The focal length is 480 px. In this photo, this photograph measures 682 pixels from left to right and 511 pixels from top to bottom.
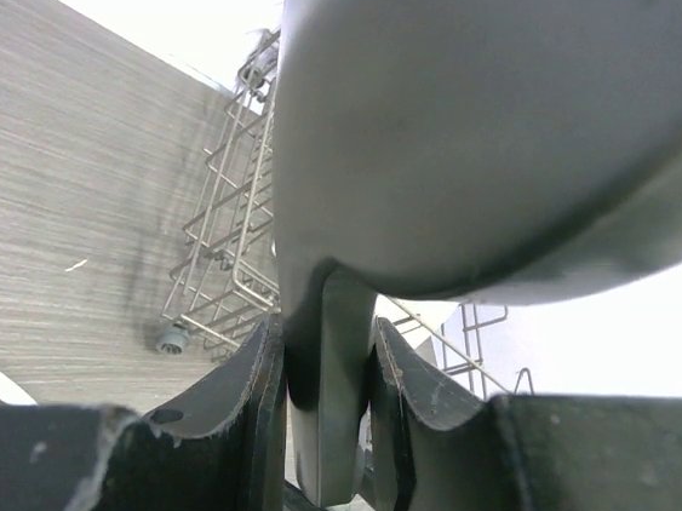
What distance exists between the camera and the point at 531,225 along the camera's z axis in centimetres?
6.7

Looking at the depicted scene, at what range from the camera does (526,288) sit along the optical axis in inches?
2.94

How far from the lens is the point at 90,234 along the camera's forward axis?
466 mm

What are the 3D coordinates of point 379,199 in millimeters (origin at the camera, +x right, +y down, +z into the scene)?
(7, -10, 85)

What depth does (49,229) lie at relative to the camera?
0.437m

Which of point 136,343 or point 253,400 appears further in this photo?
point 136,343

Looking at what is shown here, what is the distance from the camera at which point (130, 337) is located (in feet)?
1.500

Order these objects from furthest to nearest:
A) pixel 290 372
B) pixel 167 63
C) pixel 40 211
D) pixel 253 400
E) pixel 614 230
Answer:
pixel 167 63
pixel 40 211
pixel 290 372
pixel 253 400
pixel 614 230

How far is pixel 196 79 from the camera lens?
0.682m

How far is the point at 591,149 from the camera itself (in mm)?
61

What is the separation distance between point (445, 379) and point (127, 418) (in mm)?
69

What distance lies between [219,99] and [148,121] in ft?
0.493

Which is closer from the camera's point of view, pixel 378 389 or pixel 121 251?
pixel 378 389

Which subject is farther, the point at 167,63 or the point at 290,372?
the point at 167,63

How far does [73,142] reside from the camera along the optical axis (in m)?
0.490

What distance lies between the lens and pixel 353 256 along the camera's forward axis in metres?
0.092

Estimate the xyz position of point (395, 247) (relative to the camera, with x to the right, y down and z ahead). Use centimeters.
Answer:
(1.0, -0.1, 8.5)

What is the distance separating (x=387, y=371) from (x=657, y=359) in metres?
0.786

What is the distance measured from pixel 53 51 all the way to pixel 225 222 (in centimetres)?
26.2

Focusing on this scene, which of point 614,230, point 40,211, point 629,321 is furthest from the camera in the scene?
point 629,321

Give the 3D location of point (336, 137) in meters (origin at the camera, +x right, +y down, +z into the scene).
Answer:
(-0.001, -0.022, 0.090)

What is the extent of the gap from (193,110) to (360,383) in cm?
61.0

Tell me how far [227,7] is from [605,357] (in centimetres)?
77.5
